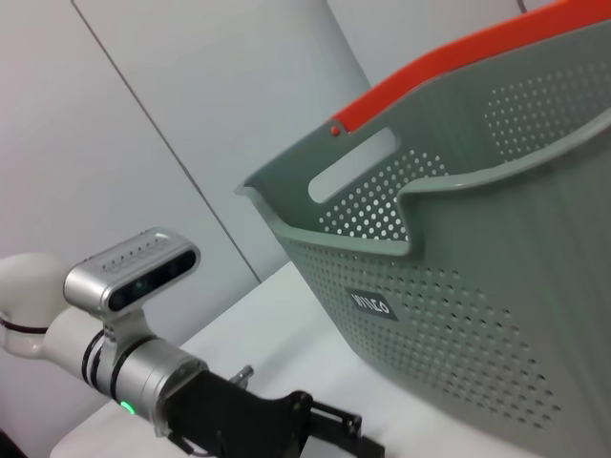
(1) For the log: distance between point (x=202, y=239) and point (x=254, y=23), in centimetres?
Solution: about 33.6 cm
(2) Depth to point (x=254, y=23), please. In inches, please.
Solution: about 34.5 in
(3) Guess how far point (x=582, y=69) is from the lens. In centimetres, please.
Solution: about 44.5 cm
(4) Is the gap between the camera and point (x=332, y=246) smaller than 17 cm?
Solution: no
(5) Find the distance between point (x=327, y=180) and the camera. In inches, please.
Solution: about 37.2 in
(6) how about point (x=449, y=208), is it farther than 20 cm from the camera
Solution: yes
